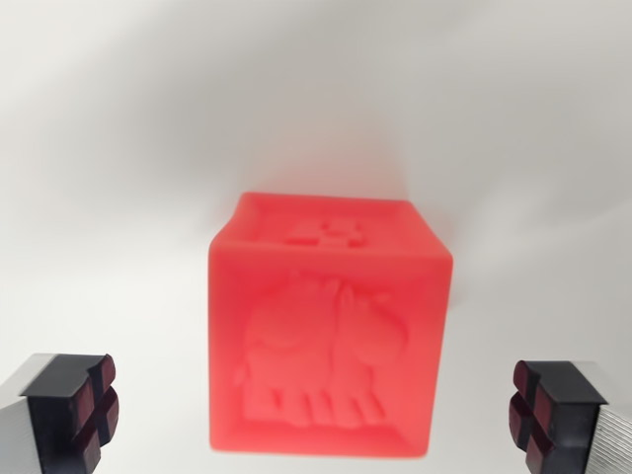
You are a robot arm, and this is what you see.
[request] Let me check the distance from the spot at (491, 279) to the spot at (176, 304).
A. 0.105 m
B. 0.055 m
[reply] A
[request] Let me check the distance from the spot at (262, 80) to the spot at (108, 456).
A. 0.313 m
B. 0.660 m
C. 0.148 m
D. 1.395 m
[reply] C
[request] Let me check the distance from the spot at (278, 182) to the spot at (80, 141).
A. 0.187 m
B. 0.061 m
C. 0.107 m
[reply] B
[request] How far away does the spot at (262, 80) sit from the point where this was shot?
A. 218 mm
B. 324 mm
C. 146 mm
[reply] C
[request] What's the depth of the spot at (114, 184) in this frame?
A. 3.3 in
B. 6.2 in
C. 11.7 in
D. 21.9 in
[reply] B
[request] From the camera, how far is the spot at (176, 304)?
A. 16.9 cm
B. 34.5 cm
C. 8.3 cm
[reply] A
